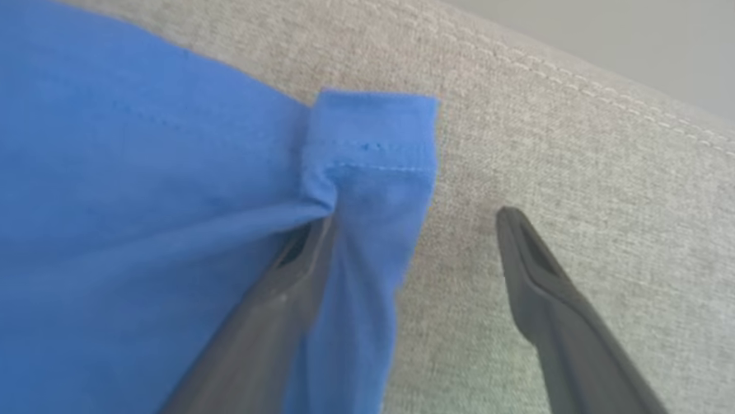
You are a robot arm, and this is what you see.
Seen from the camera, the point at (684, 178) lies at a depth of 12.8 centimeters.
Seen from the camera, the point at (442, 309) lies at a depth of 11.1 centimeters.
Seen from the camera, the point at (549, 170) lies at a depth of 12.0 centimeters.
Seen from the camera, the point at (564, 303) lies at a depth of 7.4 centimeters.
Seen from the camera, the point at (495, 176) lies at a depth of 11.8 centimeters.
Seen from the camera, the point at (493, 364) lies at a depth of 11.3 centimeters.
